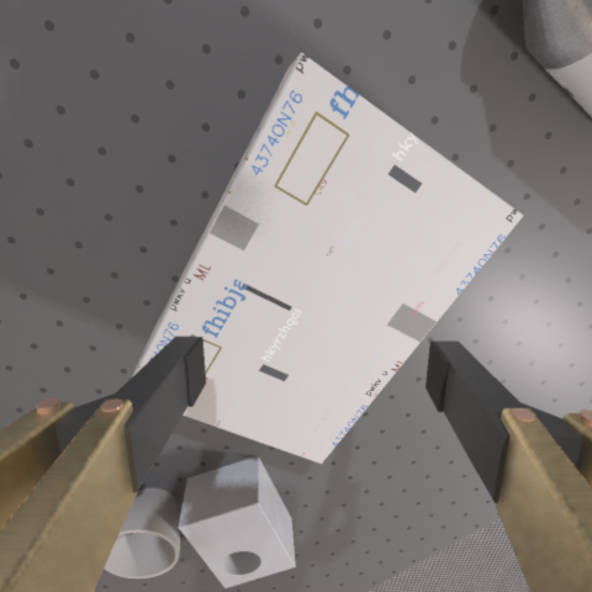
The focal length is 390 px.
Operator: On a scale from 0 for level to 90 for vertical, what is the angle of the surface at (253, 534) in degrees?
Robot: 0°
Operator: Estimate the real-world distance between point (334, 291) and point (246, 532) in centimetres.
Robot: 21 centimetres
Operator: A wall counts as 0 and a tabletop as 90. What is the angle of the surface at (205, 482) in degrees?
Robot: 0°
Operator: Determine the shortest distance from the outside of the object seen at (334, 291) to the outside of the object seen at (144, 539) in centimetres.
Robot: 12 centimetres
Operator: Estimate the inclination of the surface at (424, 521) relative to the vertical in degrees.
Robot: 90°
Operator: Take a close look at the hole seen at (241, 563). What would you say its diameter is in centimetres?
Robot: 3 centimetres
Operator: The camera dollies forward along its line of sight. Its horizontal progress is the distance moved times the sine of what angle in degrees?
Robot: 26°
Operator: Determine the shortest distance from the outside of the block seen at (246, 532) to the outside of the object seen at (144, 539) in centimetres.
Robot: 1 centimetre
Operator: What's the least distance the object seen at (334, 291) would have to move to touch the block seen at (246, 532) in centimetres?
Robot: 7 centimetres
